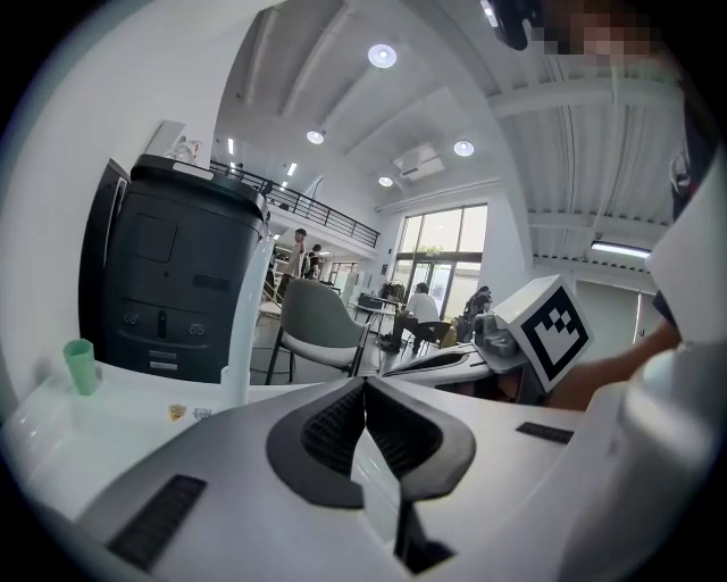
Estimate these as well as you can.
Tell me the depth offset from the spot at pixel (379, 360) to the spot at pixel (506, 283). Use a full sentence. Taking the spot at pixel (379, 360) as the reference, the spot at pixel (506, 283) is farther away by 1.13 m.
I need to know: is the spot at pixel (392, 171) nearer the camera than the spot at pixel (324, 427) is? Reply YES or NO. NO
Is the separation between the spot at pixel (286, 430) and the camera under 0.02 m? Reply YES or NO. NO
How far away from the viewer does the spot at pixel (446, 293) sit? Use a full sentence. From the lens, the spot at pixel (446, 293) is about 4.85 m away.
depth of the spot at pixel (394, 356)
Use a full sentence. The spot at pixel (394, 356) has a depth from the camera of 2.43 m.
Can you measure the spot at pixel (394, 356) to the spot at pixel (506, 283)? Use a full sentence. The estimated distance from the spot at pixel (506, 283) to the spot at pixel (394, 356) is 3.21 m.
